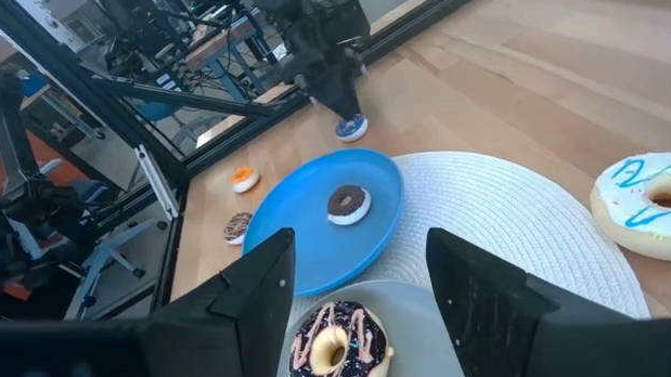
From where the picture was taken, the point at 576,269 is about twenty-five centimetres away.
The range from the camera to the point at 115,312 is two hundred twenty-three centimetres.
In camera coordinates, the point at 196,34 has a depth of two hundred twenty-eight centimetres.
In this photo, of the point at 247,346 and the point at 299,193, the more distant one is the point at 299,193.
